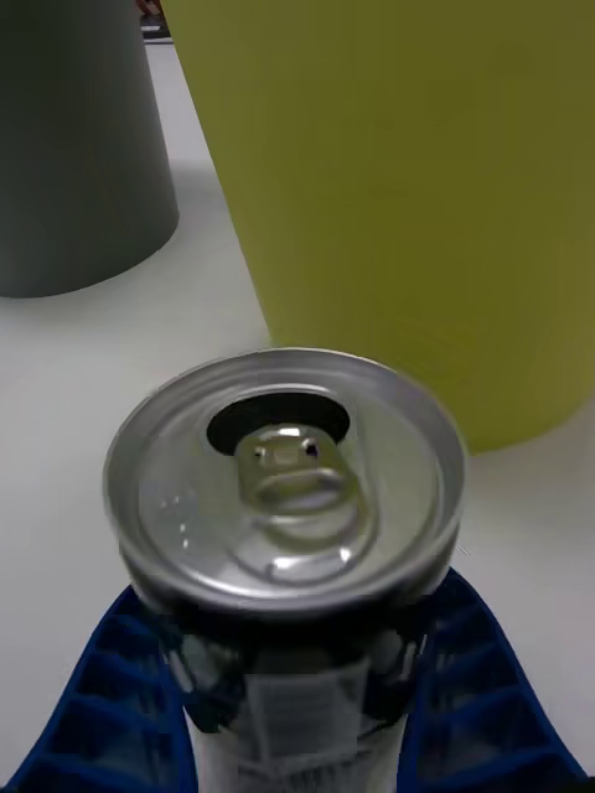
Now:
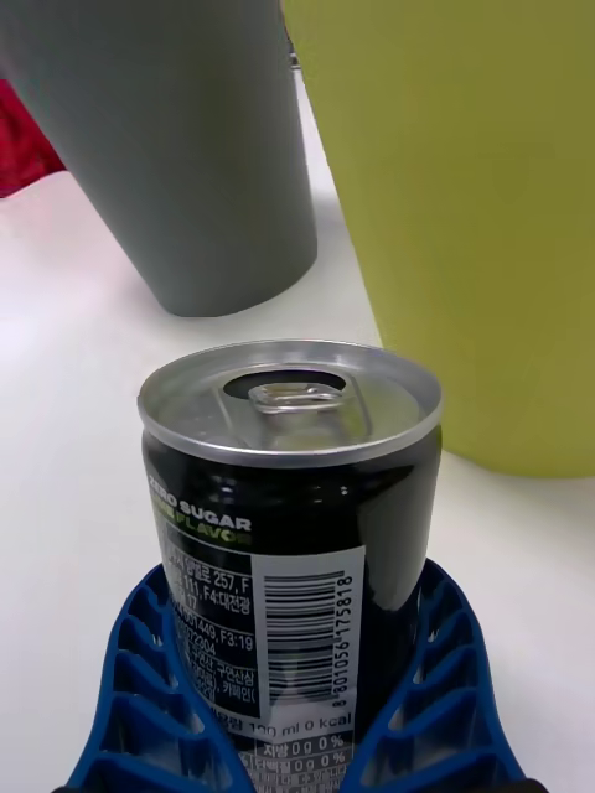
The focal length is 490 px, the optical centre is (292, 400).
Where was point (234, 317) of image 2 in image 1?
[81, 294]
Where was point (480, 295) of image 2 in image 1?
[388, 197]
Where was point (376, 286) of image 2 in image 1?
[250, 213]
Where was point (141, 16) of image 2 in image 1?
out of view
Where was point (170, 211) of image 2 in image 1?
out of view
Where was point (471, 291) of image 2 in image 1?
[376, 192]
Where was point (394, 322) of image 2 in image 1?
[276, 261]
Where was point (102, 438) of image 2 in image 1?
out of view
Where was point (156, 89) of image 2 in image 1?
out of view
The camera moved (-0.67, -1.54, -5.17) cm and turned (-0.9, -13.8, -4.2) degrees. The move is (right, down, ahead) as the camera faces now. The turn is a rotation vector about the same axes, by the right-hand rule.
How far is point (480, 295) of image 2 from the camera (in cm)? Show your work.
Same point in image 1: (388, 197)
Lens distortion: small
Corrected for the turn = (388, 197) rotated by (0.9, 13.8, 4.2) degrees = (537, 183)
Shift in y = 183 − 295 = -112 px
Pixels from centre = 183 − 400 = -217 px
Depth = (focal length × move down − pixels from centre × move ahead) ÷ shift = (490 × (-1.54) − (-217) × (-5.17)) ÷ (-112) = (-754.6 − 1121.89) ÷ (-112) = -1876.49 ÷ (-112) = 16.8 cm
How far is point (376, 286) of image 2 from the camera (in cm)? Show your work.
Same point in image 1: (250, 213)
Lens distortion: small
Corrected for the turn = (250, 213) rotated by (0.9, 13.8, 4.2) degrees = (383, 204)
Shift in y = 204 − 286 = -82 px
Pixels from centre = 204 − 400 = -196 px
Depth = (focal length × move down − pixels from centre × move ahead) ÷ shift = (490 × (-1.54) − (-196) × (-5.17)) ÷ (-82) = (-754.6 − 1013.32) ÷ (-82) = -1767.92 ÷ (-82) = 21.6 cm
